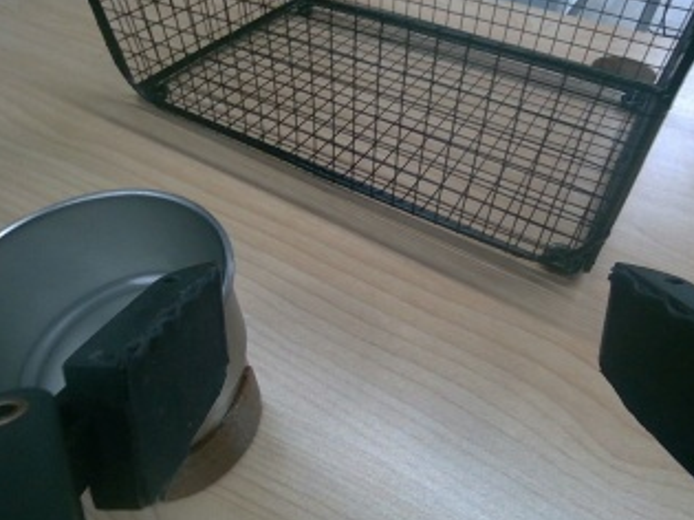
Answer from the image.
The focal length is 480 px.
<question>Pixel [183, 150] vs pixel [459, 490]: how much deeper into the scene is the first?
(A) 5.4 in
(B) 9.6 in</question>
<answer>(A)</answer>
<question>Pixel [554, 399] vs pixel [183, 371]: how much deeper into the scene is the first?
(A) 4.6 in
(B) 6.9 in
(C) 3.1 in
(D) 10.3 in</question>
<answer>(A)</answer>
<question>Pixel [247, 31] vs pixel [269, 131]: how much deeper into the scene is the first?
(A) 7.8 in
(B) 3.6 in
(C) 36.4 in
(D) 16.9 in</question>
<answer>(B)</answer>
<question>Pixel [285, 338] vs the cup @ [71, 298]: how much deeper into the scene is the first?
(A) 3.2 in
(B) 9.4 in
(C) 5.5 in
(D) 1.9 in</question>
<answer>(D)</answer>
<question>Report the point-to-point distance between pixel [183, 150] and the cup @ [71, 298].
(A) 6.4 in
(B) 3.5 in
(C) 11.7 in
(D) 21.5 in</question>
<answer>(A)</answer>
